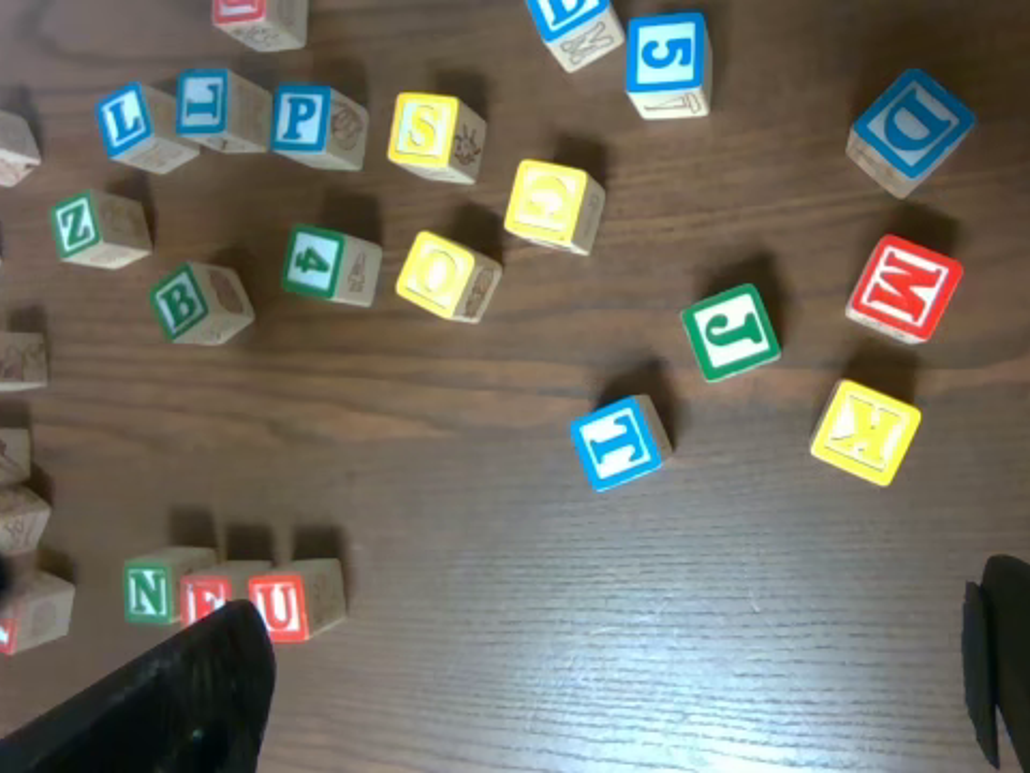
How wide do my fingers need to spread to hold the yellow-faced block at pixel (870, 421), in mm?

31 millimetres

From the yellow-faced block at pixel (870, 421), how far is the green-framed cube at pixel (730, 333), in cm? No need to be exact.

6 centimetres

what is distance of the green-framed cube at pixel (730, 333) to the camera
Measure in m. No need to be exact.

0.26 metres

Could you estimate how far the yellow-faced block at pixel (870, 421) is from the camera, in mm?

250 millimetres

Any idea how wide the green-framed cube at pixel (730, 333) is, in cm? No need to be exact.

3 centimetres

